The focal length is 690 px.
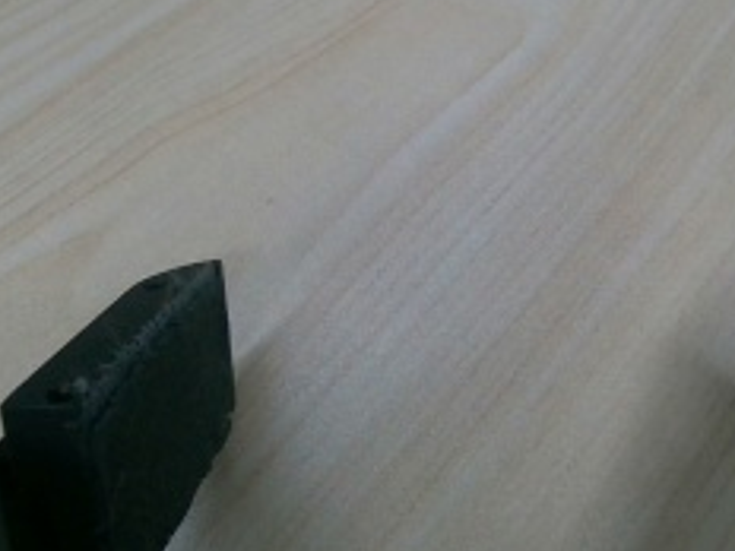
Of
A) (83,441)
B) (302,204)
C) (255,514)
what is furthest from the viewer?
(302,204)

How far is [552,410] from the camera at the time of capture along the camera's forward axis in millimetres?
101

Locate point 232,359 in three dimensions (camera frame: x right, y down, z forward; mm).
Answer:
(-20, 13, 109)

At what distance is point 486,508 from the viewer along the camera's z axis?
9.5 cm

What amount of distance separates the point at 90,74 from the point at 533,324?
3.88 inches

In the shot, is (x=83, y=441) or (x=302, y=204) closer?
(x=83, y=441)

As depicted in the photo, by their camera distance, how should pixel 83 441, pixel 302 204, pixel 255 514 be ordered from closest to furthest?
pixel 83 441 → pixel 255 514 → pixel 302 204

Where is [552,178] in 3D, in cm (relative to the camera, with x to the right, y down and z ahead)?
(3.3, -1.7, 11.9)

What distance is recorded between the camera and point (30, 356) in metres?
0.113

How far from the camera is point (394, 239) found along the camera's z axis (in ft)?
0.381

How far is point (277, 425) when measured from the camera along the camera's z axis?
10.4 centimetres

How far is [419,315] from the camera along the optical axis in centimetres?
11.0

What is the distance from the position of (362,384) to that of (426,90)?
0.194 feet

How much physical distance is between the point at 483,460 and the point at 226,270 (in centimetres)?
5.2

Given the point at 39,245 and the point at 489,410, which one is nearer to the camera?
the point at 489,410

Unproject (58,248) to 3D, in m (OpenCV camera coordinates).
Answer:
(-0.052, -0.005, 0.121)

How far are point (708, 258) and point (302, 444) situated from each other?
72 millimetres

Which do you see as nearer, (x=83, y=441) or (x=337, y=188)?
(x=83, y=441)

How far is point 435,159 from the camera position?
12.3 cm

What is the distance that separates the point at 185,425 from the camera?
79 millimetres

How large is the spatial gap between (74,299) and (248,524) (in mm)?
47

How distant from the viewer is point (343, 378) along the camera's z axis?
0.348 feet
